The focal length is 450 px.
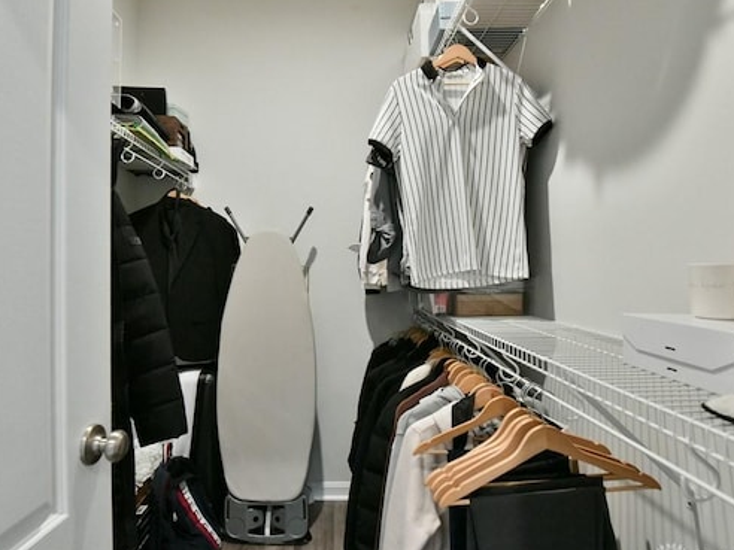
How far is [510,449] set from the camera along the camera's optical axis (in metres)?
0.77

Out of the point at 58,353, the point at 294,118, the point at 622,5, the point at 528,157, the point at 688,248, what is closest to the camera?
the point at 58,353

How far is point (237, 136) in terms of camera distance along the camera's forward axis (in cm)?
225

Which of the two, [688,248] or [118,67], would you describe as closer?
[688,248]

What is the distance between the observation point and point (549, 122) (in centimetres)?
146

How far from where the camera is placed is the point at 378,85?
2281mm

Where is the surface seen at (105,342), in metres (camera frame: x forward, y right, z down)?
(0.81, -0.49, 0.13)

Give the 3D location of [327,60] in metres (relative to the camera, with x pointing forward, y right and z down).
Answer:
(2.27, -0.21, -1.11)

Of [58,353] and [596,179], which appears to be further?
[596,179]

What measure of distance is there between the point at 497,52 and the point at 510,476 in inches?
65.8

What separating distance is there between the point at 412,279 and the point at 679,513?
0.88 metres

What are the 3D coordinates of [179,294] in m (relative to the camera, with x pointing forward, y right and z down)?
(2.03, -0.88, 0.09)

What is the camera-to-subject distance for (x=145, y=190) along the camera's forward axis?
2.22 metres

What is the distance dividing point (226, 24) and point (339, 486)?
243 cm

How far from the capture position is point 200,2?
7.34 feet

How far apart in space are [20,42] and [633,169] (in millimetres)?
1213

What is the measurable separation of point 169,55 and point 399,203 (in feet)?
5.12

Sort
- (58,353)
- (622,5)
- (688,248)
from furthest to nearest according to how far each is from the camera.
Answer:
1. (622,5)
2. (688,248)
3. (58,353)

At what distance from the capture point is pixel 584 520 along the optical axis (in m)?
0.72

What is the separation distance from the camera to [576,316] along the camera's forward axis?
135 centimetres

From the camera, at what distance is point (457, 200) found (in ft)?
4.88

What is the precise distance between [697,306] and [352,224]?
1725 millimetres

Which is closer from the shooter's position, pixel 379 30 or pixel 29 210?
pixel 29 210
